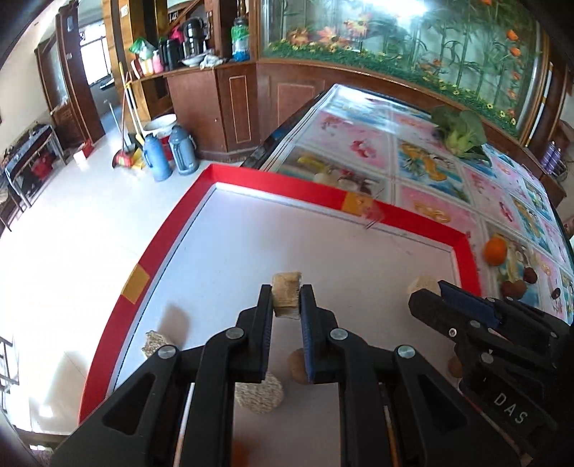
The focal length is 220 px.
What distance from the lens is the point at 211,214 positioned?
183 mm

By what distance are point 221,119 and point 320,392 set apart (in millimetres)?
1437

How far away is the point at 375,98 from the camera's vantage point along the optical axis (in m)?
0.452

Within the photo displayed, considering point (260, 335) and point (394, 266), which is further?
point (394, 266)

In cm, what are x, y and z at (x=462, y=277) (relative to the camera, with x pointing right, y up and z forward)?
(16.6, -3.8, 15.3)

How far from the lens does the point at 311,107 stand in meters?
0.350

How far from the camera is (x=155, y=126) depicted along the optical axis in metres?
1.309

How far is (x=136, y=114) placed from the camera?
1.314m

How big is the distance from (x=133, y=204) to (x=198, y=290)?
4.949 ft

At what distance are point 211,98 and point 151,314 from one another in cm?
135.3

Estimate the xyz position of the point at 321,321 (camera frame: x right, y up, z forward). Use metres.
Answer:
(0.016, -0.035, 0.087)

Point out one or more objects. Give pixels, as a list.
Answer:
- orange (496, 252)

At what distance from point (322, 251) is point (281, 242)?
3.3cm

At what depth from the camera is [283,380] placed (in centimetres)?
11.2

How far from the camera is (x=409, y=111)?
16.58 inches

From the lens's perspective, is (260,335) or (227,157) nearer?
(260,335)

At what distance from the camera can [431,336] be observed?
0.426ft
